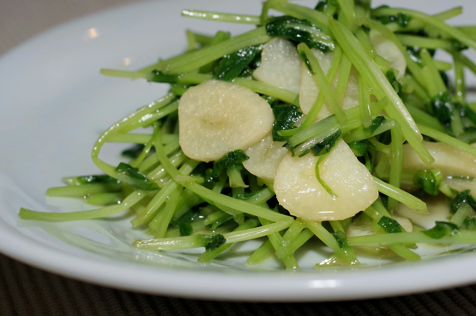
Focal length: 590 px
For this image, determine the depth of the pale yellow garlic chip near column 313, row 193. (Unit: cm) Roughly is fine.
About 12 cm from the camera.

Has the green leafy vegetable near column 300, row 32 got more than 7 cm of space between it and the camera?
Yep

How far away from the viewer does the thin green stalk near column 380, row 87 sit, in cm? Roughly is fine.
It's 12 cm away.

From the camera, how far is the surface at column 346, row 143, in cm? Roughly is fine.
The depth is 12 cm.

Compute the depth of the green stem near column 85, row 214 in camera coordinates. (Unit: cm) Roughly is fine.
13 cm from the camera.

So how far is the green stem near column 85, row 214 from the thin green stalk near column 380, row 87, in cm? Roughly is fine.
7 cm or so.

